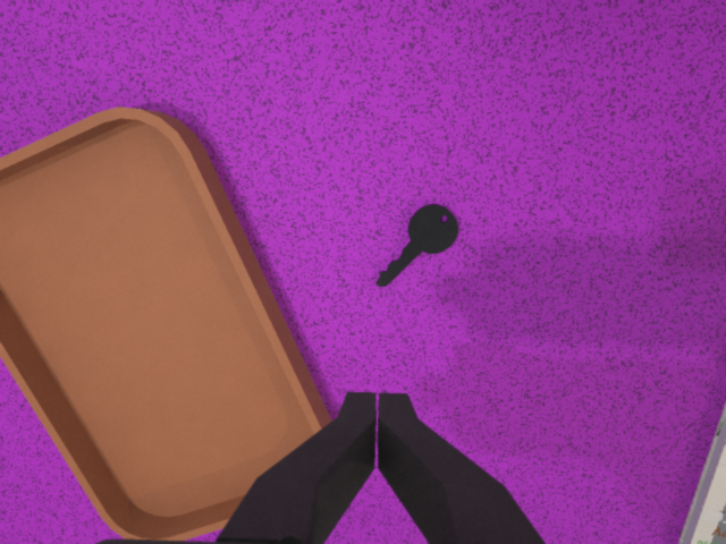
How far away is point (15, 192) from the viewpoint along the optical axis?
0.860 feet

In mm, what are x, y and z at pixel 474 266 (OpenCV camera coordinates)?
(61, -3, 263)

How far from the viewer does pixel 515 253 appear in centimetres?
26.0

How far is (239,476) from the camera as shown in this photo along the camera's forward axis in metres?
0.302

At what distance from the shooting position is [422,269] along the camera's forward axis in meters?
0.265

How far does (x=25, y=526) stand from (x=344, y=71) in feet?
1.172

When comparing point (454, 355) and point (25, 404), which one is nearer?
point (454, 355)

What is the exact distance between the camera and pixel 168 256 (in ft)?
0.877

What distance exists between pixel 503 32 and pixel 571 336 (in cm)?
16.4

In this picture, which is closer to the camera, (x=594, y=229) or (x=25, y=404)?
(x=594, y=229)

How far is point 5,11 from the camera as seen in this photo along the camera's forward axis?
0.242 m

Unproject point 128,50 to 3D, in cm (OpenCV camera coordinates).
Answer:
(-11.8, -11.2, 24.3)

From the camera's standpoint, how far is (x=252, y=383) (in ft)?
0.936

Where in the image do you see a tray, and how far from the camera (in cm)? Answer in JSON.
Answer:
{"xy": [145, 324], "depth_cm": 27.9}

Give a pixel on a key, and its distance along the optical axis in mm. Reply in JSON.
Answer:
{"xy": [423, 239], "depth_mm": 258}

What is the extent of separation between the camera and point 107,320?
0.279 metres

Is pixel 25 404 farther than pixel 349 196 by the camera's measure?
Yes

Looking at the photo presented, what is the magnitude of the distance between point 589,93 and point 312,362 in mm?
204

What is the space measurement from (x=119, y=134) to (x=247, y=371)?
0.146m
